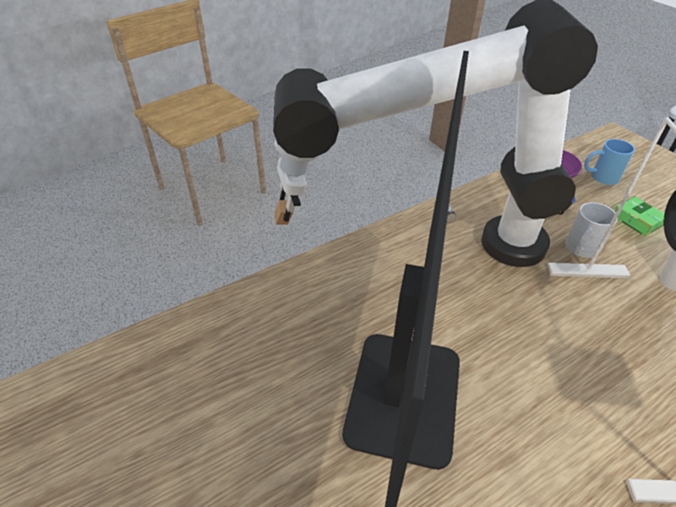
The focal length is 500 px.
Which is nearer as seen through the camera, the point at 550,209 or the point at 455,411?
the point at 455,411

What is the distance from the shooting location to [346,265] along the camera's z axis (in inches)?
41.18

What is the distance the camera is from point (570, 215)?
3.838 ft

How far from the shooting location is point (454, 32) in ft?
8.212

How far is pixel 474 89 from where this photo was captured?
0.794 m

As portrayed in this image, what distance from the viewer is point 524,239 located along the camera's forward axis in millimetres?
1027

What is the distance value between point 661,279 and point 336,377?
700 millimetres

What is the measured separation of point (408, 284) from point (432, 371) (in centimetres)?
28.4

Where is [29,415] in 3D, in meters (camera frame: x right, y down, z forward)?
(-0.493, 0.259, 0.800)

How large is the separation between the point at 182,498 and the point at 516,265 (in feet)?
2.464

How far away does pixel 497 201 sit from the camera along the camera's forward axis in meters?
1.206

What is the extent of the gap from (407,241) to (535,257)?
26.5cm

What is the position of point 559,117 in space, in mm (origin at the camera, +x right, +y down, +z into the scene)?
(371, -227, 836)

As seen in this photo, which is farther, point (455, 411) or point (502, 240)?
point (502, 240)

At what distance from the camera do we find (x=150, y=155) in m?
2.473

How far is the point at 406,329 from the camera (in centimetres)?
66.6

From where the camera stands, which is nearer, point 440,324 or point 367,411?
point 367,411
